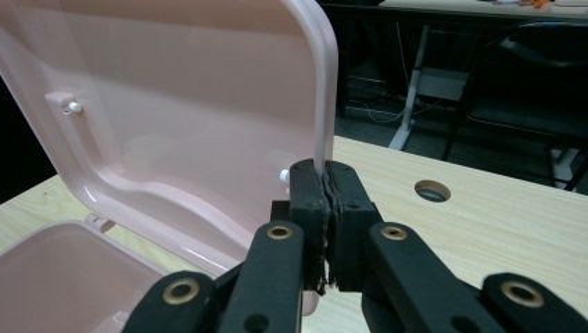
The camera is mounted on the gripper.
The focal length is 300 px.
(1) Tell me the distance from the viewpoint to the lid at (174, 104).
Solution: 0.180 metres.
(2) Depth of the spot at (197, 146) from the viewer?
Solution: 0.186 metres.
(3) Do you think the spot at (282, 77) or the spot at (246, 282) is closer to the camera?
Solution: The spot at (246, 282).
(4) Tell me the distance from the viewpoint to the spot at (197, 196).
Solution: 0.208 metres.
(5) How far back from the lens is the spot at (462, 151)?
Solution: 1.579 metres.
(6) The spot at (29, 215) — depth?
Solution: 0.413 metres.
(7) Range to the spot at (111, 272)?
Solution: 0.253 metres.
(8) Between the lid at (174, 104) and the spot at (246, 282), what's the distance?
Solution: 0.151 metres.
